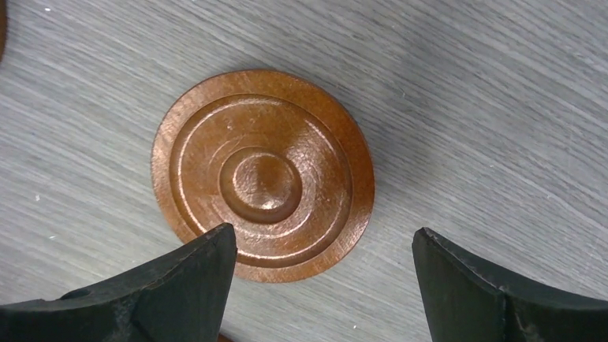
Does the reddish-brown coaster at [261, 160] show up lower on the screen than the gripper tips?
no
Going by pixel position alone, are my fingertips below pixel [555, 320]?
no
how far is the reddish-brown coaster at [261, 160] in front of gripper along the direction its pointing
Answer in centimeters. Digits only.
3.5
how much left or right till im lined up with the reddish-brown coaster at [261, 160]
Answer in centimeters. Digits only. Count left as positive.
3.0
